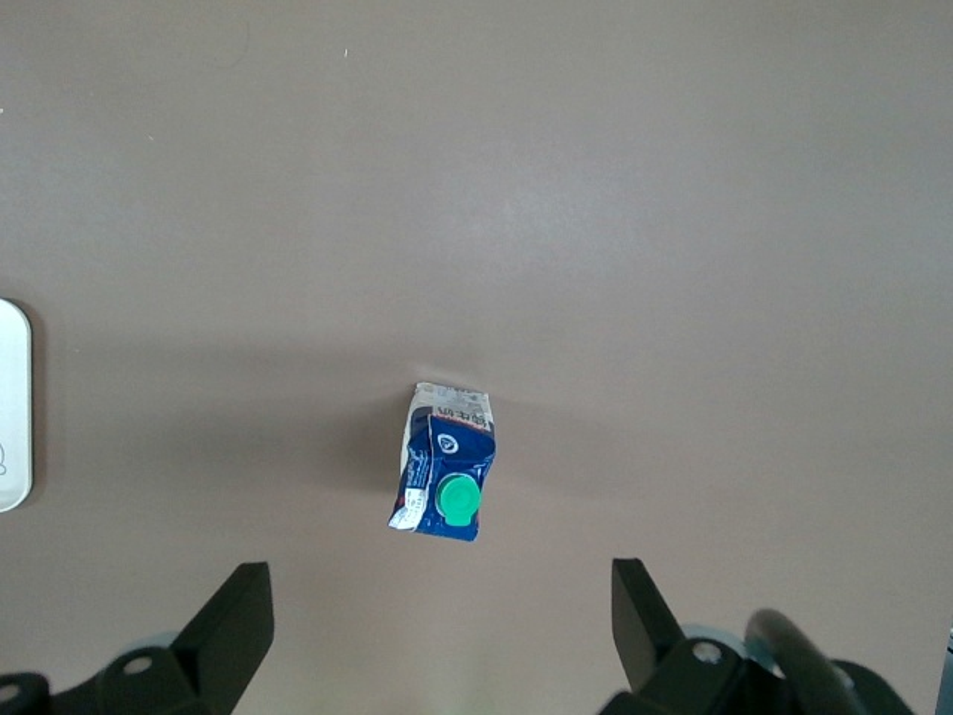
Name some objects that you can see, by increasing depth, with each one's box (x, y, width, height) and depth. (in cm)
blue milk carton: [389, 383, 107, 158], 43.3 cm
white plastic object: [0, 299, 33, 213], 56.3 cm

